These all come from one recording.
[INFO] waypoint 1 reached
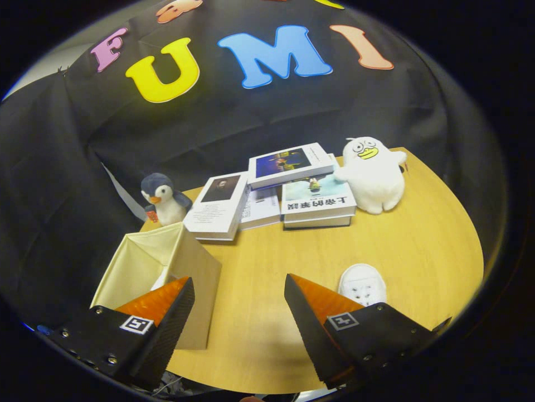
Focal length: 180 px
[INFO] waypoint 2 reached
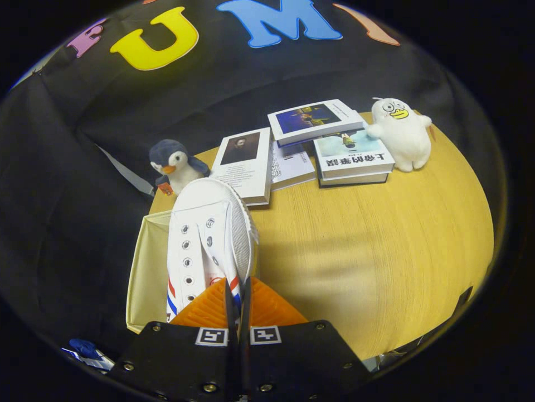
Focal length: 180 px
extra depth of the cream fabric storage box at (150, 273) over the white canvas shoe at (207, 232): 5.0 inches
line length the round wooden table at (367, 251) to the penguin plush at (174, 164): 19.3 inches
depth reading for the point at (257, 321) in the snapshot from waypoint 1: 11.2 inches
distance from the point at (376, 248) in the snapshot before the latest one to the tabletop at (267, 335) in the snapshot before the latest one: 11.9 inches
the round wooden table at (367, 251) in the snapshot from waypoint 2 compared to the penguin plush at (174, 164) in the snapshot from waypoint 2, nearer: the round wooden table
